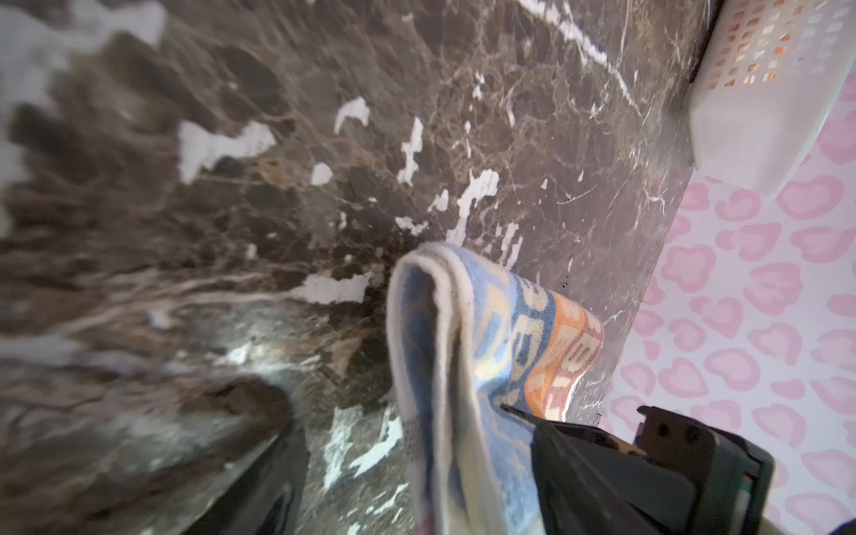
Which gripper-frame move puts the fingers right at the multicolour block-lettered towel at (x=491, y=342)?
Right 1.3in, up 0.2in and forward 1.5in.

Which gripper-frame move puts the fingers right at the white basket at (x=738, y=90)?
Right 12.8in, up 4.0in and forward 10.8in.

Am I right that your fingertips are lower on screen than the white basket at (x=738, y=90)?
Yes.

